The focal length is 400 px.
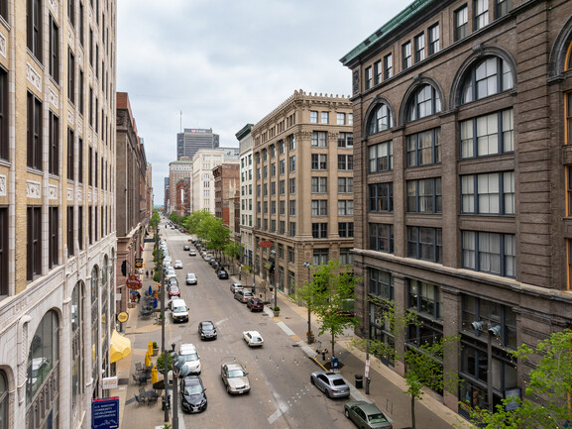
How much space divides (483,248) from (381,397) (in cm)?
1133

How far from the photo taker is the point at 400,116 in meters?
29.0

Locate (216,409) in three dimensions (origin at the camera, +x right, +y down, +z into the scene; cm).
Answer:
(-407, 1149, 2353)

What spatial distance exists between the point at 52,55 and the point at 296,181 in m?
38.7

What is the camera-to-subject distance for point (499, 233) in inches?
830

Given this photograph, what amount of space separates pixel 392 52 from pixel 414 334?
828 inches

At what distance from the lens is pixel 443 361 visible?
79.7 ft

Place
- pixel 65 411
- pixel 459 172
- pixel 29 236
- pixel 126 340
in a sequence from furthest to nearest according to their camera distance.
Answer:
1. pixel 126 340
2. pixel 459 172
3. pixel 65 411
4. pixel 29 236

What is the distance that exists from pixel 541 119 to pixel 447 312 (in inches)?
477

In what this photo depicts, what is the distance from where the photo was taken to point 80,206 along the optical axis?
19737mm

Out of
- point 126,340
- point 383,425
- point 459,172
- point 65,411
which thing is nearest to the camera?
point 65,411

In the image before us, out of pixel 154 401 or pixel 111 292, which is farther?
pixel 111 292

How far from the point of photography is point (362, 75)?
114ft

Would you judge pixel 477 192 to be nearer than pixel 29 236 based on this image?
No

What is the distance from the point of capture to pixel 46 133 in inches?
516

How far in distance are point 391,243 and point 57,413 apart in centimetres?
2389

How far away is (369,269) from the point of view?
34090mm

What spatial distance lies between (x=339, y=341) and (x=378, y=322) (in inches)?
255

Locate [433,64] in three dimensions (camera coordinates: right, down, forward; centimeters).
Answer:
(957, -969, 2570)

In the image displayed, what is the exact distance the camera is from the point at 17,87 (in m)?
10.2

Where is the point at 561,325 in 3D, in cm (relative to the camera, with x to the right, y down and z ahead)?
(1181, 476, 1693)

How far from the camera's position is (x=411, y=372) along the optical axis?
21.5 meters
